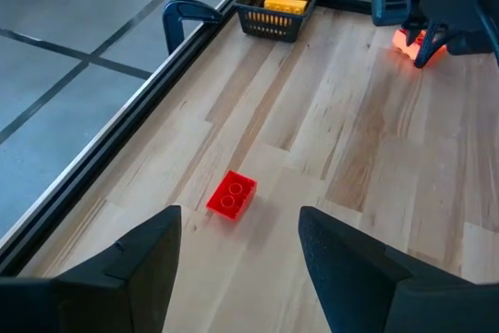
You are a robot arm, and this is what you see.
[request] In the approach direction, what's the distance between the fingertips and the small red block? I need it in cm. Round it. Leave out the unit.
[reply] 17
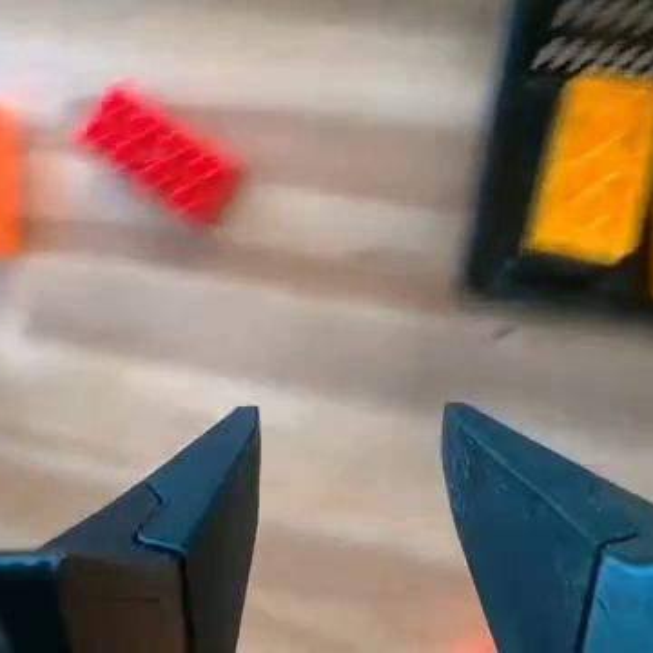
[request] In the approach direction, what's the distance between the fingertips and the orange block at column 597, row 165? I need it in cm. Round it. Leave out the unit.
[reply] 13
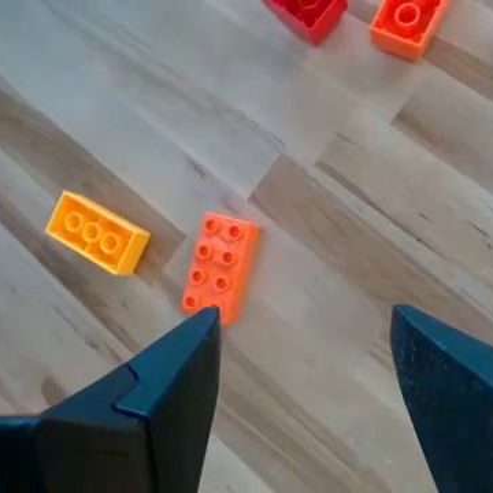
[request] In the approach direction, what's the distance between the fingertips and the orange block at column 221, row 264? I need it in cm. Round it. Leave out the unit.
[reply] 16
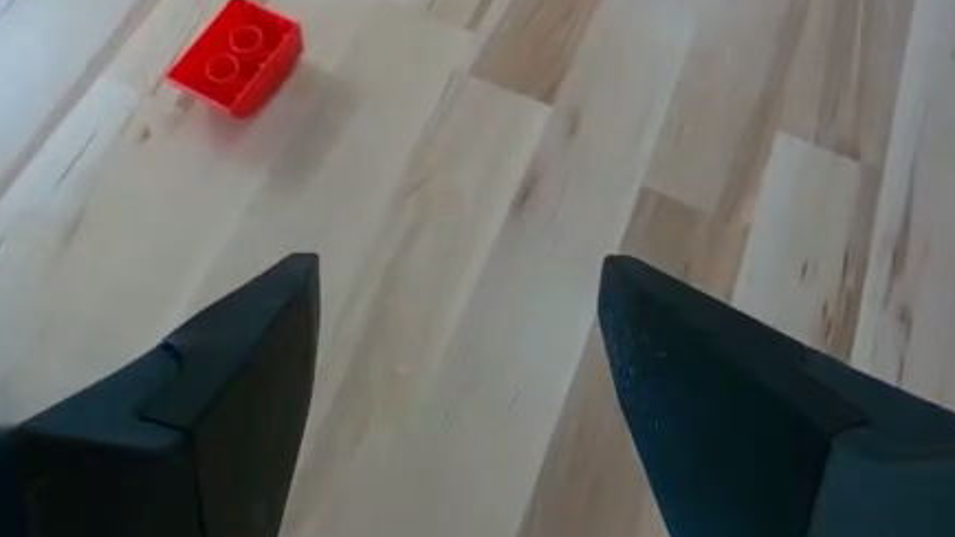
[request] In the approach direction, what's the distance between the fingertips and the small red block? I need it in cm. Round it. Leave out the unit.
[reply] 18
